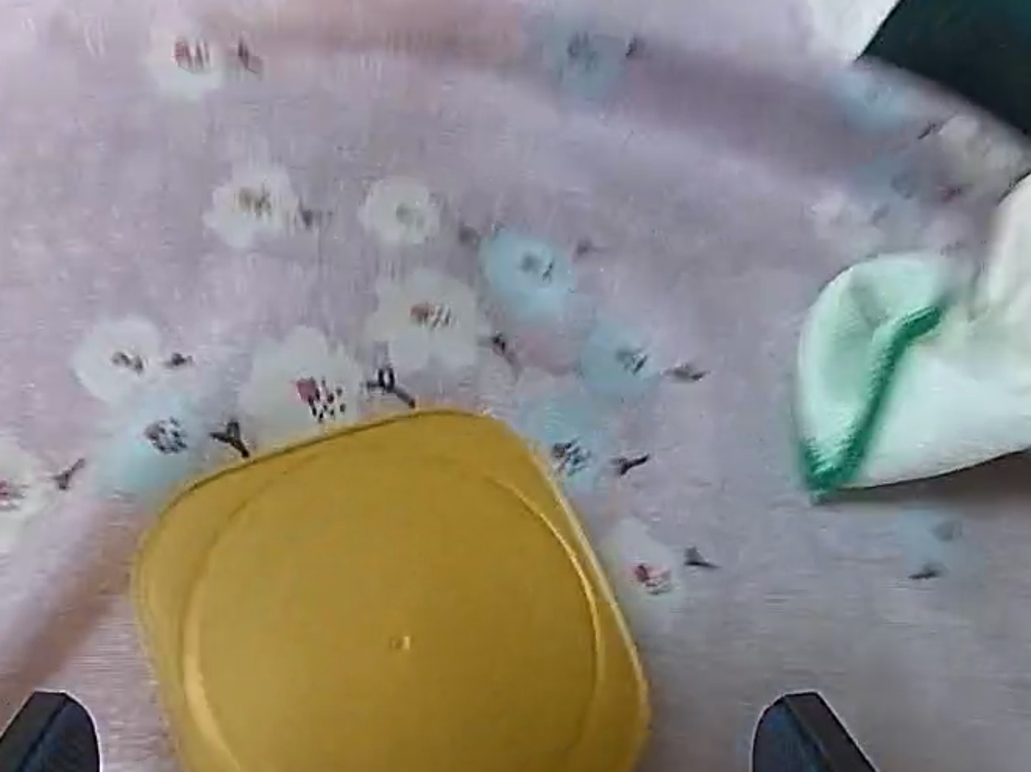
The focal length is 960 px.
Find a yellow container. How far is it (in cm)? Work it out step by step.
Pixel: (389, 657)
Endpoints: (171, 730), (611, 583)
Apparent span = √((611 − 171)² + (730 − 583)²) = 464 px
True span ≈ 6.6 cm
Distance from the camera = focal length × true span ÷ apparent span = 960 × 6.6 ÷ 464 = 13.7 cm
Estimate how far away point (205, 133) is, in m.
0.19
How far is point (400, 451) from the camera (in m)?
0.14
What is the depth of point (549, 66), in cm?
21.3
